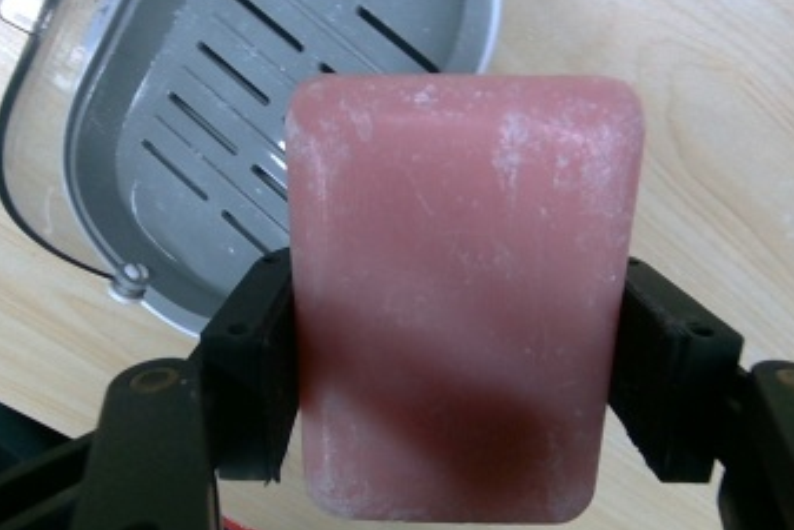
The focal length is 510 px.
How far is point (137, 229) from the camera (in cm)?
14.7
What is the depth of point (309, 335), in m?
0.08
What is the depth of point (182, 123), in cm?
14.0
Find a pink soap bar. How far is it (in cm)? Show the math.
Pixel: (462, 175)
Edges: (295, 299), (618, 299)
Size in the image = 618 - 295 = 323 px
Physical size ≈ 4.8 cm
Distance = focal length × physical size / size in the image = 510 × 4.8 / 323 = 7.6 cm
